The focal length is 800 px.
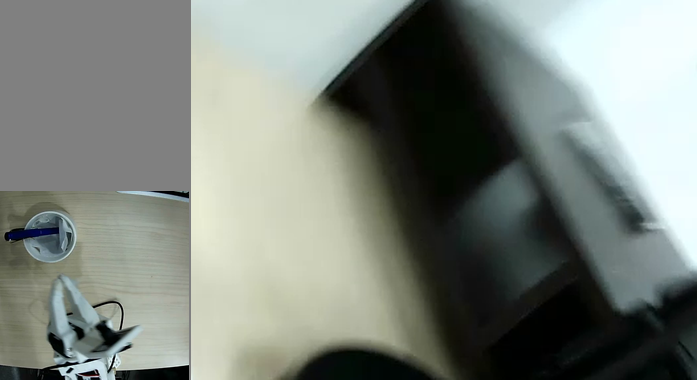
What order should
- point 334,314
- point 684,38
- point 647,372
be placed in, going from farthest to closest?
point 684,38 > point 334,314 > point 647,372

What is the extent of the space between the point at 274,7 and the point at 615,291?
282 millimetres

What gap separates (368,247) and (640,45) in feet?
0.912

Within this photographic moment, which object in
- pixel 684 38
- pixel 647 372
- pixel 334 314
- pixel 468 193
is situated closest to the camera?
pixel 647 372

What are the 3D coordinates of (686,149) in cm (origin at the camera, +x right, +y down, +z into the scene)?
(19.4, -3.5, 61.4)

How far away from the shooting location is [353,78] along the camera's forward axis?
1.851 ft

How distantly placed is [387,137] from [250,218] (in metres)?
0.147

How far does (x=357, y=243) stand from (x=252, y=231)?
85 mm

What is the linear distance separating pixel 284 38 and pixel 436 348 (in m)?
0.228

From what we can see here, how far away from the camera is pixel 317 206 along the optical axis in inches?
18.49

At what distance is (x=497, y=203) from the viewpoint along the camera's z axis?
48.8 centimetres

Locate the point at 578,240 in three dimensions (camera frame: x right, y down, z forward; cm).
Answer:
(6.8, 2.5, 39.6)

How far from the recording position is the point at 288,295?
15.63 inches

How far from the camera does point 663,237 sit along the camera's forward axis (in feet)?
1.751

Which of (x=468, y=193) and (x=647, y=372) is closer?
(x=647, y=372)

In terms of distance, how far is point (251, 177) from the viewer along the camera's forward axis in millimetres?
436

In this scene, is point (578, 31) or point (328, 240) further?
point (578, 31)

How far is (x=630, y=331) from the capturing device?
0.999 ft

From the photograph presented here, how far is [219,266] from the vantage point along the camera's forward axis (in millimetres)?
370

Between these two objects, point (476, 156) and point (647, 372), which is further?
point (476, 156)

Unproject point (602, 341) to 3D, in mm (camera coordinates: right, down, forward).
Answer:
(64, 61, 312)

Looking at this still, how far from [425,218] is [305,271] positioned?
0.321 ft

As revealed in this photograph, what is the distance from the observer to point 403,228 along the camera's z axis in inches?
20.89
